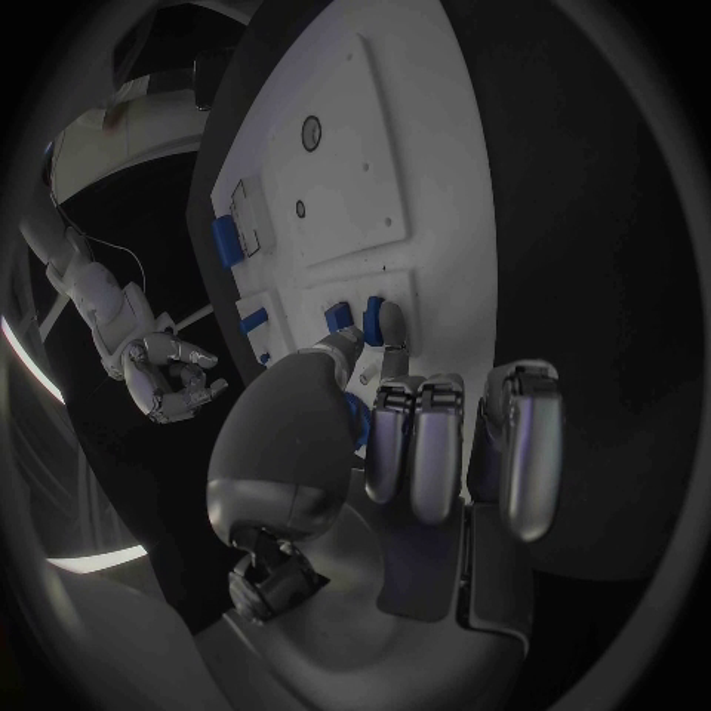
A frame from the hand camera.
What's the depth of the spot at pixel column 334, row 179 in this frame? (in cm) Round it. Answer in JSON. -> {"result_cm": 12}
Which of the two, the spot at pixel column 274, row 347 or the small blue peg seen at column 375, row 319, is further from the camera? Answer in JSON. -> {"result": "spot at pixel column 274, row 347"}
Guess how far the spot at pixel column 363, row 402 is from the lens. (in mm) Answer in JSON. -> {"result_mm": 213}
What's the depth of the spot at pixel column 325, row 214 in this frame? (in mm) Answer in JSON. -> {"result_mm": 134}
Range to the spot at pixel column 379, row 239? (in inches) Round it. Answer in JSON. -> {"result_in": 5}
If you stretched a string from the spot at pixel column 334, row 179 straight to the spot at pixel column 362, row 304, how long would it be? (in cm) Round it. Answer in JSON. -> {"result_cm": 8}
